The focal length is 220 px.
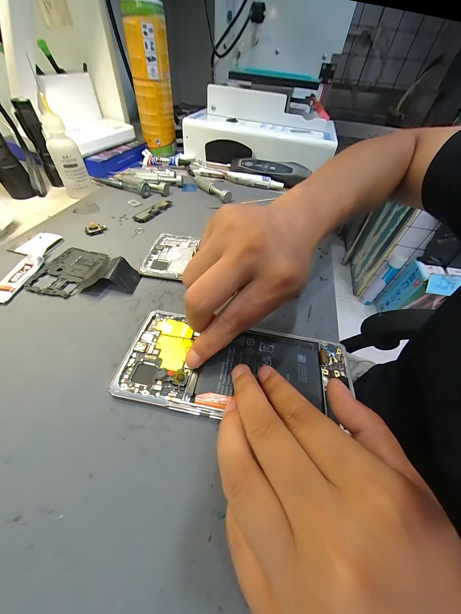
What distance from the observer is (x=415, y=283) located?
107.7 cm

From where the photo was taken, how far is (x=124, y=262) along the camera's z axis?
212mm

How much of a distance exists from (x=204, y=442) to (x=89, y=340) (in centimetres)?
11.2

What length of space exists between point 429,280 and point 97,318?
1.325 metres

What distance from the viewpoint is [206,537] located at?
0.340 ft

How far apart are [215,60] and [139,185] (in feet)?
2.223

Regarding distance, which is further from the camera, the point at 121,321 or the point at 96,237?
the point at 96,237

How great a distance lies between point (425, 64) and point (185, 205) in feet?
6.331

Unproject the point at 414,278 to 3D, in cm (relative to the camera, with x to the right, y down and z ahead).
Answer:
(94.2, -14.4, 112.9)

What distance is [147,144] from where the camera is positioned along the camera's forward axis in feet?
1.490

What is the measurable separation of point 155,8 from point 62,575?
633 mm

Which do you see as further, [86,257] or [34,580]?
[86,257]

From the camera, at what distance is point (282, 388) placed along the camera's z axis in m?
0.126

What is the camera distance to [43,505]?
0.350ft

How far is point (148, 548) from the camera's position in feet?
0.328

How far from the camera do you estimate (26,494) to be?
10.9cm

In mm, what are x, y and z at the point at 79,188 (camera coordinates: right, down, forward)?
(-216, -169, 314)

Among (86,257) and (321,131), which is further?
(321,131)

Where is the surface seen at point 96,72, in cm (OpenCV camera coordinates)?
(-24.5, -43.1, 40.3)

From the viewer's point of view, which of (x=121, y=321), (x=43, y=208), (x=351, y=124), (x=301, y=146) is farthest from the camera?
(x=351, y=124)

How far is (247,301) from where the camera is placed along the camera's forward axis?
0.421ft

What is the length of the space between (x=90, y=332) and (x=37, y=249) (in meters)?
0.127

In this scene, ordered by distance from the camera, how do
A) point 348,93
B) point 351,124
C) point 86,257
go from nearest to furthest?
point 86,257
point 351,124
point 348,93
